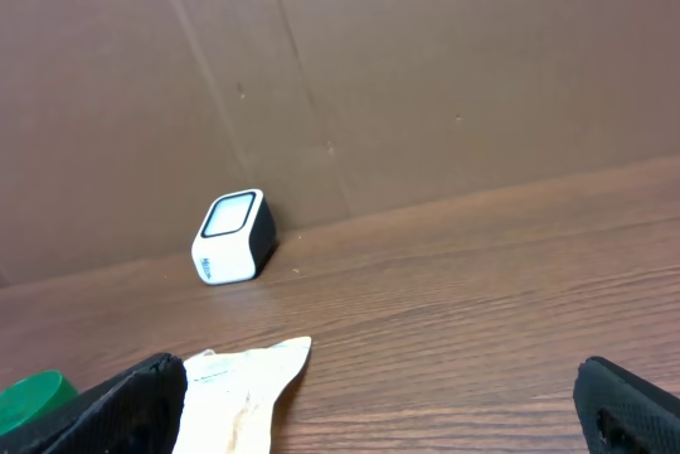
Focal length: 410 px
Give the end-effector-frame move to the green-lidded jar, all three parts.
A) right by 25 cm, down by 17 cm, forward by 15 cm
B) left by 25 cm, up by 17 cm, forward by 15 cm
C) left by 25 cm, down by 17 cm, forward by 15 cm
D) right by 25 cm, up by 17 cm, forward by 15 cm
C
